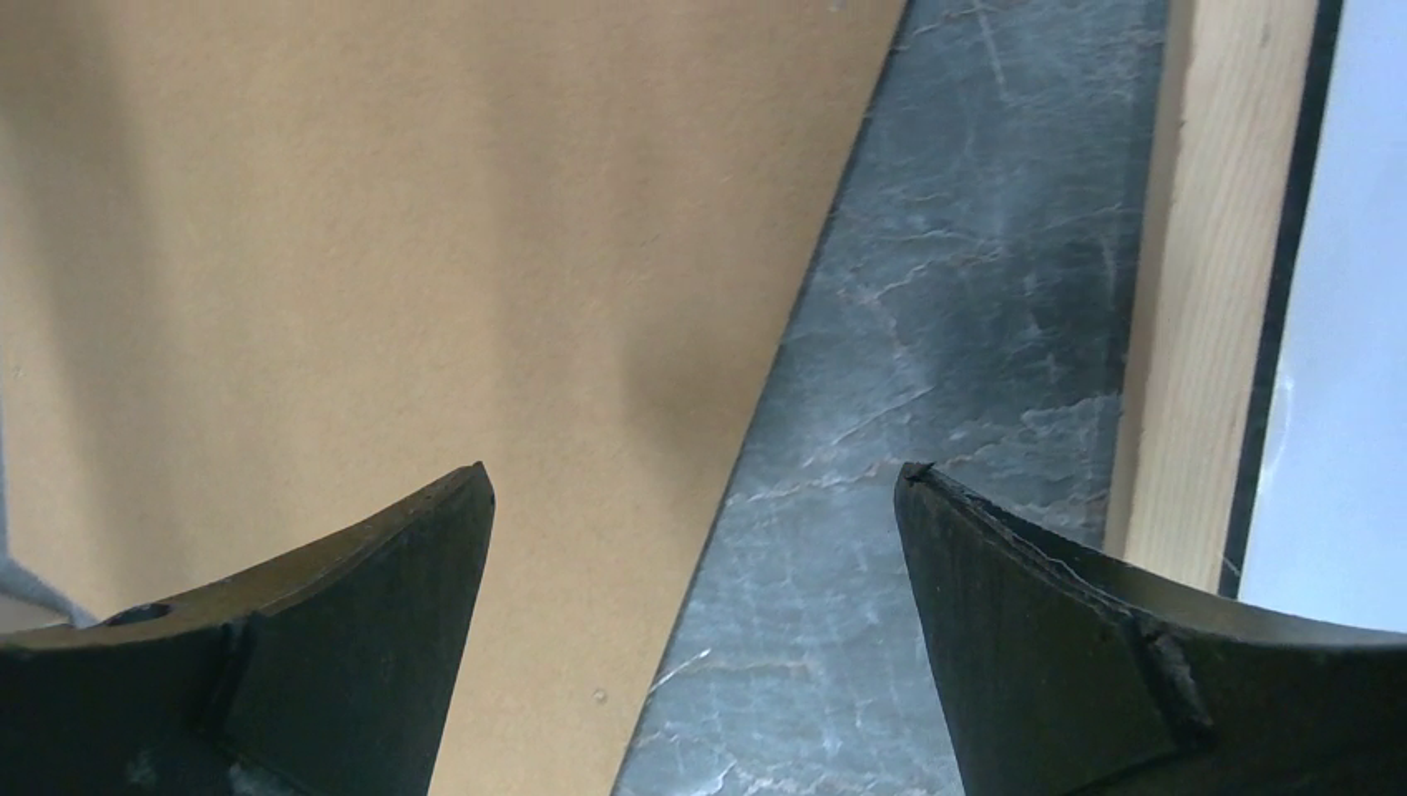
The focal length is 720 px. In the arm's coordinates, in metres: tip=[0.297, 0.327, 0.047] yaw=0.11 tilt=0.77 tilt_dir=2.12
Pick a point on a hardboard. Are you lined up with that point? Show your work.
Hardboard: pixel (407, 232)
Spot straight below the gripper: (747, 439)
Offset right in the image ≈ -0.102 m
Offset up in the image ≈ 0.052 m
Image right, in the arm's axes = (cos(yaw), sin(yaw)) = (cos(0.11), sin(0.11)) = (0.994, 0.110)
Image up, in the arm's axes = (-sin(yaw), cos(yaw)) = (-0.110, 0.994)
Move = offset right × image right + offset up × image up = -0.102 × (0.994, 0.110) + 0.052 × (-0.110, 0.994) = (-0.107, 0.040) m
Target = tip + move = (0.297, 0.327) + (-0.107, 0.040) = (0.190, 0.367) m
Distance to move = √((-0.107)² + 0.040²) = 0.114 m
Lined up (within 0.02 m)? 0.114 ≥ 0.02, so no
